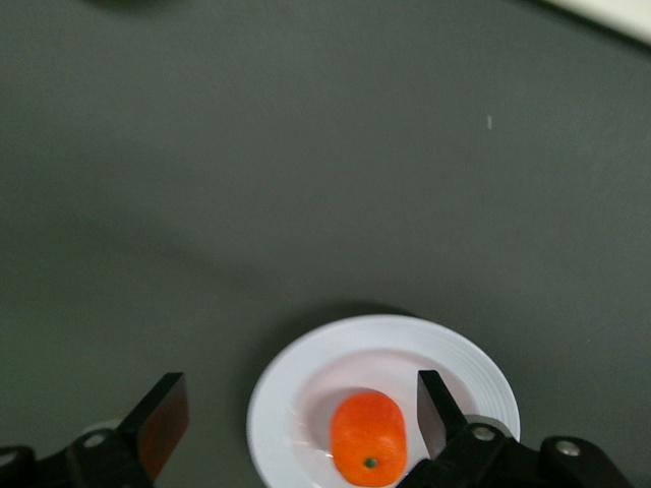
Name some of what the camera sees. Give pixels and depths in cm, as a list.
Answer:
- orange (368, 438): 28.4 cm
- plate (292, 384): 31.0 cm

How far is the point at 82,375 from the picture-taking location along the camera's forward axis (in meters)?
0.359

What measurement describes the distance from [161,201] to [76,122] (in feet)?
0.284

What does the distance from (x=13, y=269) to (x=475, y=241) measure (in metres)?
0.387

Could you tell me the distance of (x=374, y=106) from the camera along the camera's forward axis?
0.284 m

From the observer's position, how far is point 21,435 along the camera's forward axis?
38.0cm

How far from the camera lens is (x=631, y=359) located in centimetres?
31.8

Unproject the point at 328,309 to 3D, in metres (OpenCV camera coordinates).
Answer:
(0.000, 0.050, 0.325)

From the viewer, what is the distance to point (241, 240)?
317 millimetres

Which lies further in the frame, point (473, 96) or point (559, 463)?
point (473, 96)

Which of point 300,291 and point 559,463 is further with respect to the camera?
point 300,291

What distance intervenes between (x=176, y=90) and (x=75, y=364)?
0.261 m

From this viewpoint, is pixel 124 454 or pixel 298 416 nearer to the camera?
pixel 124 454

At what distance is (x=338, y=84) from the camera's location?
11.13 inches

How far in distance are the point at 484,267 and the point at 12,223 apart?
388 mm

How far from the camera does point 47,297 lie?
13.44 inches

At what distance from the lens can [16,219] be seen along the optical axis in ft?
1.067

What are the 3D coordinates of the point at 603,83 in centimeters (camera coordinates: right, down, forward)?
(19.0, -11.4, 27.0)
